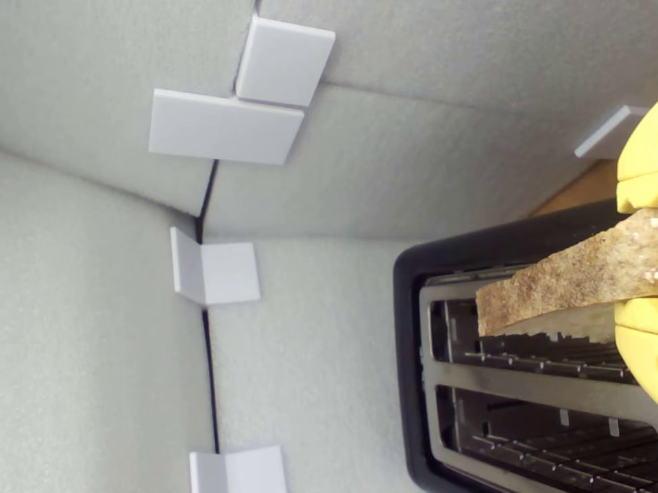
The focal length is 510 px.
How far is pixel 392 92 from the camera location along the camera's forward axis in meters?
0.42

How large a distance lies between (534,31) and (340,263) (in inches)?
11.72

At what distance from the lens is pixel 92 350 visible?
14.21 inches

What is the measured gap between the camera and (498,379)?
372mm

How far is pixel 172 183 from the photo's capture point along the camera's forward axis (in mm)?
462

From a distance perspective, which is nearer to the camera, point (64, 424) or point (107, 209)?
point (64, 424)

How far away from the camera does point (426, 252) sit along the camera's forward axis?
453mm

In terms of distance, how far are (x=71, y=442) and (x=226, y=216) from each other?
0.26 metres

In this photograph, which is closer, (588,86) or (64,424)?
(64,424)

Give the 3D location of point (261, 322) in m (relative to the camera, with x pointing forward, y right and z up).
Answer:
(0.514, -0.068, -0.077)

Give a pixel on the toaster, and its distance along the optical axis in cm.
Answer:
[414, 356], 45.3 cm

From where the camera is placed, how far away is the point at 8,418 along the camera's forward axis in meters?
0.29

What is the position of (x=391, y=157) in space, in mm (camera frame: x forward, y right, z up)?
(489, 59, 86)

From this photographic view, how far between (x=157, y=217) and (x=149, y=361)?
0.14 meters

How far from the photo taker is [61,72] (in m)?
0.35

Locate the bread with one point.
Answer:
[606,273]

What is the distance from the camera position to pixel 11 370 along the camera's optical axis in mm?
311

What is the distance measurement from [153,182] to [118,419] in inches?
7.95
